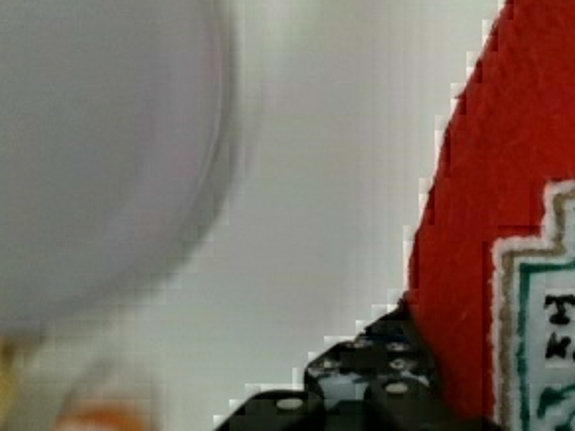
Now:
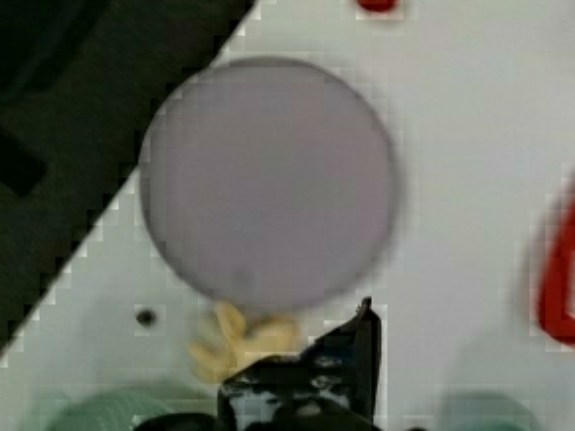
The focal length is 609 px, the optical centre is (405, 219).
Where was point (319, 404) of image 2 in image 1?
on the gripper
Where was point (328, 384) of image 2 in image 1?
on the gripper
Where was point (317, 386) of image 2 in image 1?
on the gripper
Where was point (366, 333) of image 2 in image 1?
on the gripper
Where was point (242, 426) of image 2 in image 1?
on the gripper
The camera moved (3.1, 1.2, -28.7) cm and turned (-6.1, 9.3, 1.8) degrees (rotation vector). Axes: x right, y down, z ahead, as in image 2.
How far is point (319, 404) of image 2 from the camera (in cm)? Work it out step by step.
In image 1: it moves with the camera, so can't triangulate
Depth by eye ≈ 10.2 cm
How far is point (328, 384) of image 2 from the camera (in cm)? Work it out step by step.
In image 1: it moves with the camera, so can't triangulate
Depth by eye ≈ 11.2 cm
